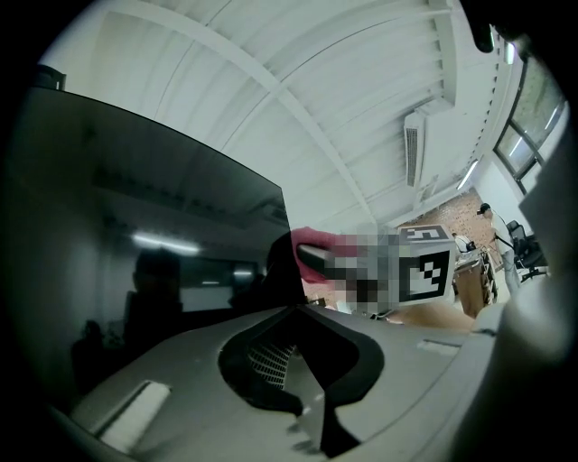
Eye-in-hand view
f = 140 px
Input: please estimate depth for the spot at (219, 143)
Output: About 1.099 metres
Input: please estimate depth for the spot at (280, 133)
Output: About 1.173 metres
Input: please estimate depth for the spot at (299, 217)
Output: About 2.743 metres
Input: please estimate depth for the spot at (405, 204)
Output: About 2.948 metres
